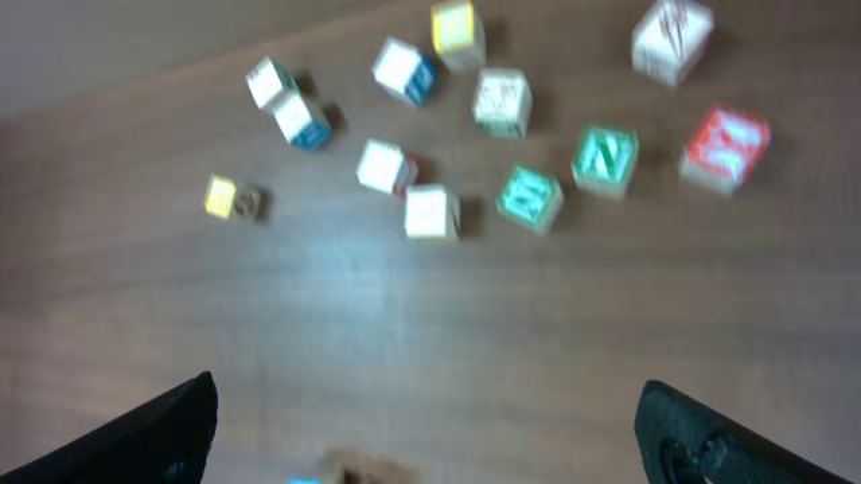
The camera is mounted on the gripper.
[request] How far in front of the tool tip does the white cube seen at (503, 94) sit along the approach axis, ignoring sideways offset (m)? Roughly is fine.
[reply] 0.23 meters.
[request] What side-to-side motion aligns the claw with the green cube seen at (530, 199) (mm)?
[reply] Right by 64 millimeters.
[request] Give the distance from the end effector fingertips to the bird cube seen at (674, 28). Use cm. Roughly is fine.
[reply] 26 centimeters.
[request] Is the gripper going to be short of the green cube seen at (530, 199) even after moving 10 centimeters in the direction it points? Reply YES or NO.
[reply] YES.
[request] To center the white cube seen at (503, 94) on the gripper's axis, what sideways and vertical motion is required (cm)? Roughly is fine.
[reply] Right by 5 centimeters; up by 4 centimeters.
